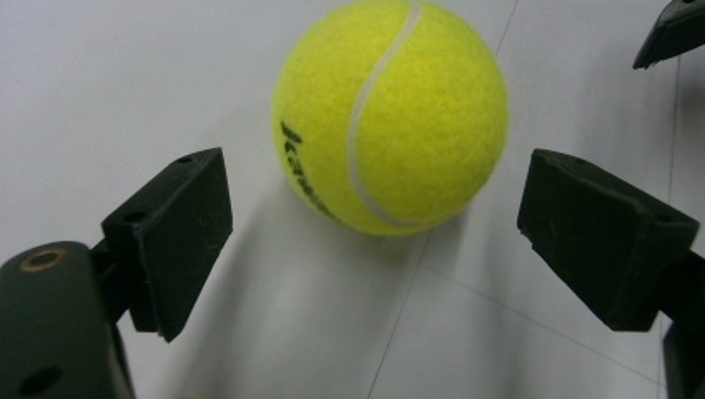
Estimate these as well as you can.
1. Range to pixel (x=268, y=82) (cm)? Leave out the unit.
14.7
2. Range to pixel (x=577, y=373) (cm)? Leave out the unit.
12.2
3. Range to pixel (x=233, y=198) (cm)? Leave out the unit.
12.5
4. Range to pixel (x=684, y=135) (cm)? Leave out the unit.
17.6
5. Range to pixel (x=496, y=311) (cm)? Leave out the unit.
12.5
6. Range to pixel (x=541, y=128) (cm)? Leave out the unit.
16.3
